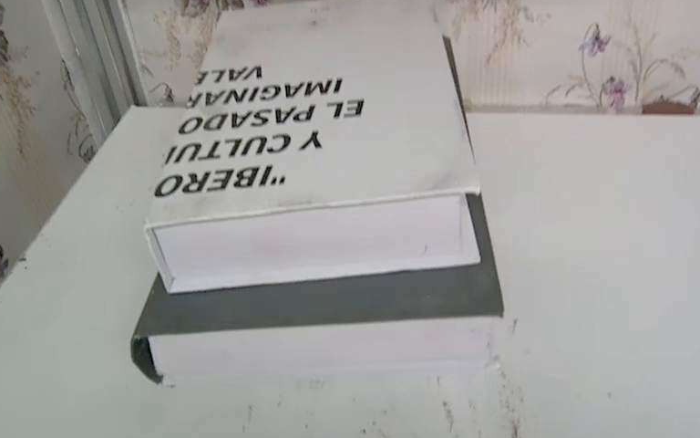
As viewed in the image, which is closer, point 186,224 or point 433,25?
point 186,224

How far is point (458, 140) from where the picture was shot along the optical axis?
0.301m

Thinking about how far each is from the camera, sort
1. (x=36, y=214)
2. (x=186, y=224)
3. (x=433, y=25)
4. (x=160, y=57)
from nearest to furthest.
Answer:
(x=186, y=224), (x=433, y=25), (x=36, y=214), (x=160, y=57)

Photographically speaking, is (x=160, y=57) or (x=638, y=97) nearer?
(x=638, y=97)

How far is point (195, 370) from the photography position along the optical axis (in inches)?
12.46

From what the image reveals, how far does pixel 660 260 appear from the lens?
0.352 meters

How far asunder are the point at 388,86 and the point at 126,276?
19.0 centimetres

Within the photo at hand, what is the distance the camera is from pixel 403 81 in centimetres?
34.8

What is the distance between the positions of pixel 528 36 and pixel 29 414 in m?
0.407

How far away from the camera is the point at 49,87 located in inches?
19.30

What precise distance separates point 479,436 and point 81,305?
0.233 metres

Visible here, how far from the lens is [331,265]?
301 millimetres

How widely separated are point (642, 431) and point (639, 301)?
75 mm

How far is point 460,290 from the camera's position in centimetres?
29.5

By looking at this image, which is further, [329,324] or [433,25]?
[433,25]

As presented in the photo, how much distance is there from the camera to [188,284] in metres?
0.309

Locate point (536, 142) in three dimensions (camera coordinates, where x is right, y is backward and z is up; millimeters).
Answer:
(138, -441, 54)

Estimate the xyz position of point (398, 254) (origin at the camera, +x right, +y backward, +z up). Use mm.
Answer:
(24, -297, -15)

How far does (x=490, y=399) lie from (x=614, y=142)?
0.741ft

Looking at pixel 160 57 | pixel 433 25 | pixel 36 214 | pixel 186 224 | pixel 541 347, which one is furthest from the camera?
pixel 160 57

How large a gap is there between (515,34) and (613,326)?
0.247 m

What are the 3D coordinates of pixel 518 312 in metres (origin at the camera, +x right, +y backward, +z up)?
(0.092, -0.335, -0.046)

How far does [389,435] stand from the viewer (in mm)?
293
